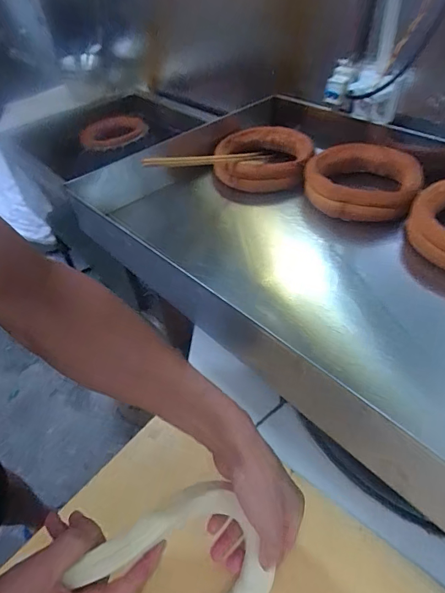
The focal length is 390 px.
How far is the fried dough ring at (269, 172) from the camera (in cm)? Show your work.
Endpoints: (214, 153), (313, 153)
Physical size ≈ 23.5 cm
Size in pixels = 313 − 214 = 99 px
Depth = focal length × physical size ÷ size in pixels = 390 × 23.5 ÷ 99 = 92.6 cm
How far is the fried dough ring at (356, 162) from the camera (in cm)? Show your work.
Endpoints: (303, 183), (423, 182)
Physical size ≈ 25.2 cm
Size in pixels = √((423 − 303)² + (183 − 182)²) = 120 px
Depth = focal length × physical size ÷ size in pixels = 390 × 25.2 ÷ 120 = 81.9 cm
